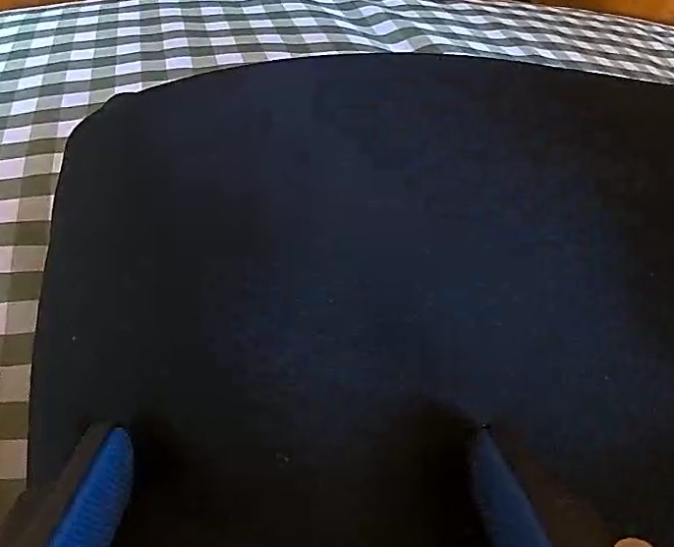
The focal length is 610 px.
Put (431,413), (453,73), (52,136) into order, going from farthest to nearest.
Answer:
(52,136) → (453,73) → (431,413)

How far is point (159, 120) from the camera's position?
0.581 feet

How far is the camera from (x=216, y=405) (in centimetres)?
12.4

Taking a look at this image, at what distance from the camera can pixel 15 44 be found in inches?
13.77

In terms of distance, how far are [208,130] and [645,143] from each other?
5.71 inches

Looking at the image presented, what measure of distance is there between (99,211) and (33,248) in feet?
0.278

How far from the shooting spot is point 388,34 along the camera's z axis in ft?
1.290

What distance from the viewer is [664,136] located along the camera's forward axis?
0.188 m

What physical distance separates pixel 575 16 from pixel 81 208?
1.647 ft

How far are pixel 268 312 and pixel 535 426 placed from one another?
67 millimetres

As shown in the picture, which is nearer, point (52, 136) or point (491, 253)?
point (491, 253)

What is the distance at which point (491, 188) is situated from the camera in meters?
0.168

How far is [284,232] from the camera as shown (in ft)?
0.502

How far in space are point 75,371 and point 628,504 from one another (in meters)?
0.131

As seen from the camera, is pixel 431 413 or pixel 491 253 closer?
pixel 431 413

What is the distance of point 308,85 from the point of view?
0.188 meters

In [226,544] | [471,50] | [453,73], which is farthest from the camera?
[471,50]

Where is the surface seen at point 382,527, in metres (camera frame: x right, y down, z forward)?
(0.009, 0.050, 0.111)

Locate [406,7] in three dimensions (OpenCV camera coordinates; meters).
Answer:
(0.057, -0.208, 0.440)

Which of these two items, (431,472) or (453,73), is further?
(453,73)

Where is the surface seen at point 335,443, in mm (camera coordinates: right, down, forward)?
(0, 35, 121)

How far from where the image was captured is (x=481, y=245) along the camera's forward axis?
156 millimetres

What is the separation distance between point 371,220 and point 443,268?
0.023m
